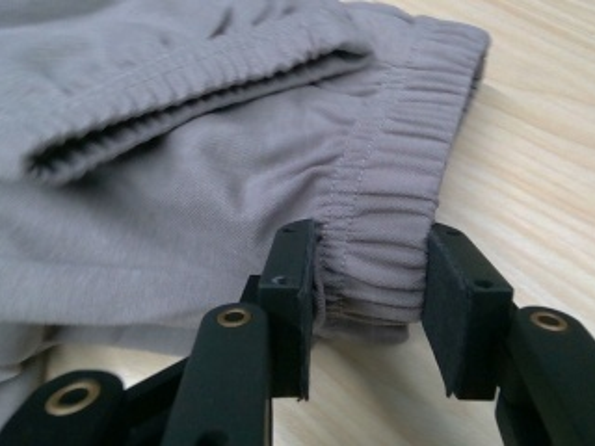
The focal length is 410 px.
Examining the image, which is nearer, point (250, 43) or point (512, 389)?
point (512, 389)

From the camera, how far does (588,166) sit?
0.481 feet

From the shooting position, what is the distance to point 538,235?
136mm

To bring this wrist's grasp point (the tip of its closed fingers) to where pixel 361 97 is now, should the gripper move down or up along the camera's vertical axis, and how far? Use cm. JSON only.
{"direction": "up", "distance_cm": 4.5}

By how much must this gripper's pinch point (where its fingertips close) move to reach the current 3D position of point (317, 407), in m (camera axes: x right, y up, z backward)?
(-0.011, -0.048, -0.008)

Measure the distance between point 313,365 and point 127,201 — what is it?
7.2 cm

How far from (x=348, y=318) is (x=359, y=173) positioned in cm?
3.8

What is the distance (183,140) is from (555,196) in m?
0.13

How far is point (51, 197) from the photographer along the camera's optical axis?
0.11m

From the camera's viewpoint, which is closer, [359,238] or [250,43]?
[359,238]

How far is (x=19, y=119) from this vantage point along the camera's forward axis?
0.12 meters

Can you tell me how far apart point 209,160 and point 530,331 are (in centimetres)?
8.7

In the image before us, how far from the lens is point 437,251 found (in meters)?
0.08

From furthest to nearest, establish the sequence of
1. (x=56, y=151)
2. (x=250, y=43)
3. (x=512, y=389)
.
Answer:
(x=250, y=43) → (x=56, y=151) → (x=512, y=389)

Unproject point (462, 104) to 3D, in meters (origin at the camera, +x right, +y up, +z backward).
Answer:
(0.045, 0.032, -0.108)

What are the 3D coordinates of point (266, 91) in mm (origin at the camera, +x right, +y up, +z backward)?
(-10, 42, -129)

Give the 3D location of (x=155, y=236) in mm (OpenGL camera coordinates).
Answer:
(-38, -4, -110)

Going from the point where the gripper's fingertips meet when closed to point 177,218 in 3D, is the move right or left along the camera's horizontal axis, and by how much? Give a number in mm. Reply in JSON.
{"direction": "left", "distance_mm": 49}

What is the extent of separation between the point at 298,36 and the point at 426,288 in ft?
0.31

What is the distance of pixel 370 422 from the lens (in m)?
0.12

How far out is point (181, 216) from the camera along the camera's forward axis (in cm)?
11.0

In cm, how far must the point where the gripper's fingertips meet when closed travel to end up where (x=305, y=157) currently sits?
2.9

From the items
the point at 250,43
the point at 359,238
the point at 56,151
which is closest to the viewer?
the point at 359,238

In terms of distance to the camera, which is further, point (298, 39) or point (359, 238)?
point (298, 39)

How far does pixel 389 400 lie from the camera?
0.12 m

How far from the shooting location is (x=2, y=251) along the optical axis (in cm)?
10.4

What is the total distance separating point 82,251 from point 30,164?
0.03m
